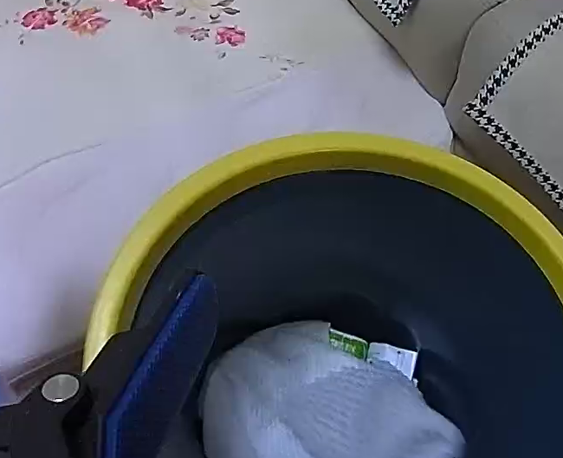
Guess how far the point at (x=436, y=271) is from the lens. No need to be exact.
Roughly 30 centimeters.
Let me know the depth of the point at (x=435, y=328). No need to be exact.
Roughly 35 centimeters.
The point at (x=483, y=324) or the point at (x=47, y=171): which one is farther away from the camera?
The point at (x=47, y=171).
